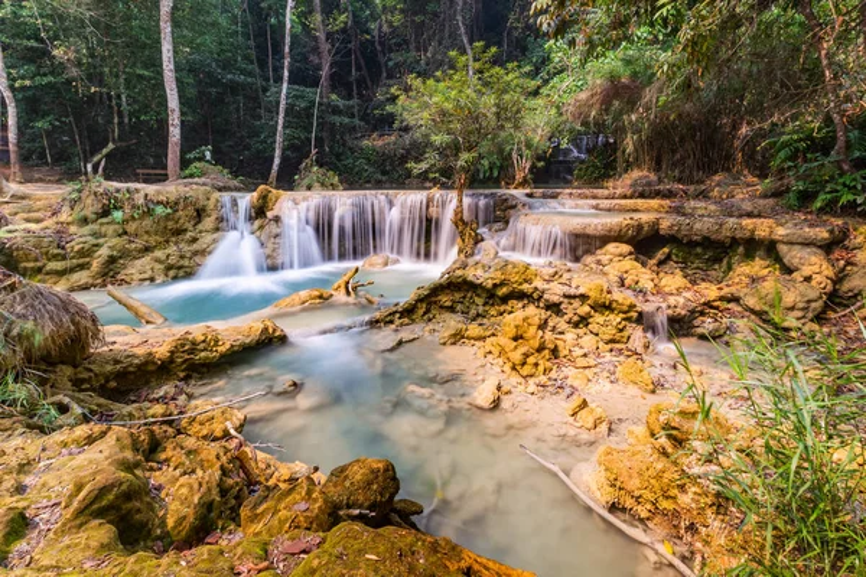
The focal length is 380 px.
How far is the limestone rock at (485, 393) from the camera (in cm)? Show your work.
Endpoints: (488, 378), (488, 409)
True span: about 31.1 cm
Apparent span = 409 - 378 = 31 px
Distance from the camera = focal length * true span / apparent span = 380 * 31.1 / 31 = 381.2 cm
